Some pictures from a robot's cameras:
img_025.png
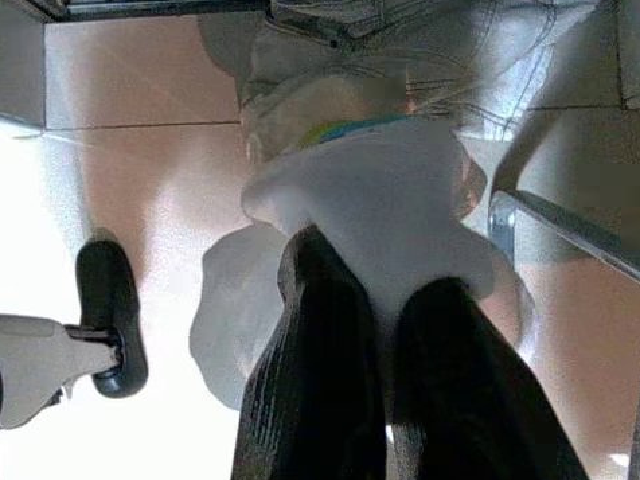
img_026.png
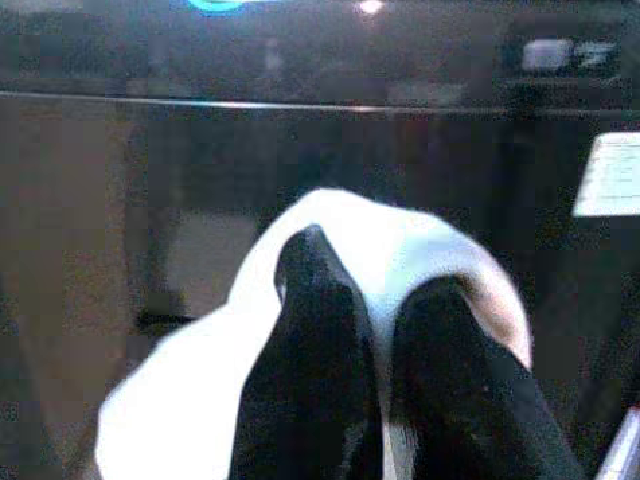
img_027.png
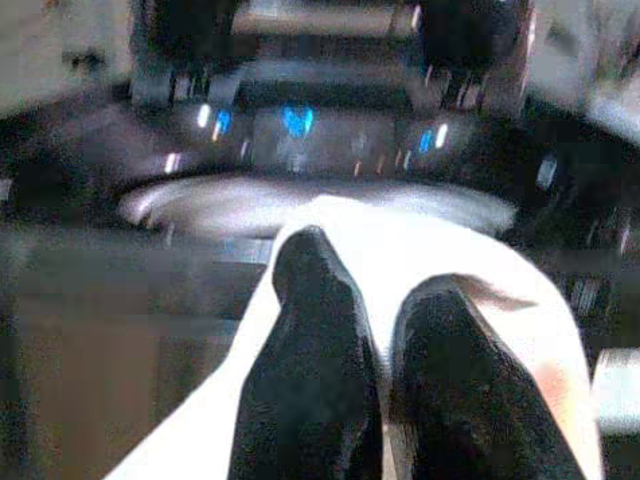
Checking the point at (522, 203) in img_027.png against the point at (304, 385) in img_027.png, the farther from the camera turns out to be the point at (522, 203) in img_027.png.
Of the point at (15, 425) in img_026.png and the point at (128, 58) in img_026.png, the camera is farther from the point at (15, 425) in img_026.png.
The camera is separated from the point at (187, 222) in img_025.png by 649mm.
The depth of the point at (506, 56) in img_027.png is 638mm.
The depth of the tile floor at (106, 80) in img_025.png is 648mm.
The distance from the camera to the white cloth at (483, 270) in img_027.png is 89mm.
